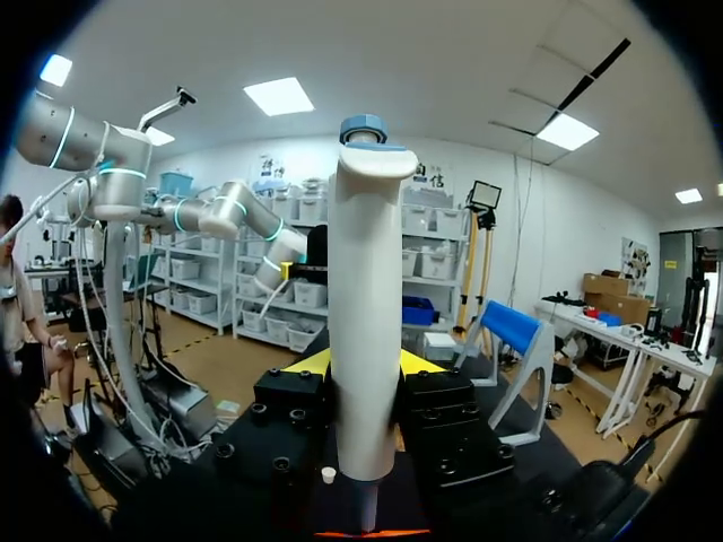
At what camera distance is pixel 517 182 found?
2.473 m

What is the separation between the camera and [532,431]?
312 millimetres

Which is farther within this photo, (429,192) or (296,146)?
(296,146)

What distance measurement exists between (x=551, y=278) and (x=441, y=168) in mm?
2040

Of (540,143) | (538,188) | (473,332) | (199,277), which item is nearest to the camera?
(473,332)

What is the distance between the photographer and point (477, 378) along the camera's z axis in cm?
63.8

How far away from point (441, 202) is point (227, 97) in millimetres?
2717

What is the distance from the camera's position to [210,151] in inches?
117.51

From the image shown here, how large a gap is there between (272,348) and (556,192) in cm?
410.1

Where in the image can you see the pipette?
[368, 316]

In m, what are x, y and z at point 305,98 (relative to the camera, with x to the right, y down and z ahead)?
(-0.611, -1.658, 1.923)

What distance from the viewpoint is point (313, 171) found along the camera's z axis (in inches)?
109.16

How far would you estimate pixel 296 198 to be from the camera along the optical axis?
229.7 cm

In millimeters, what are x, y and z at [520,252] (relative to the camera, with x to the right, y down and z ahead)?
(1886, -141, 2490)

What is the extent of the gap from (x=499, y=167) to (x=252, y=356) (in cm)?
356.7

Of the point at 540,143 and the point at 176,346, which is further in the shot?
the point at 540,143

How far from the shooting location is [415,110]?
2052 mm

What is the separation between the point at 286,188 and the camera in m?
2.277
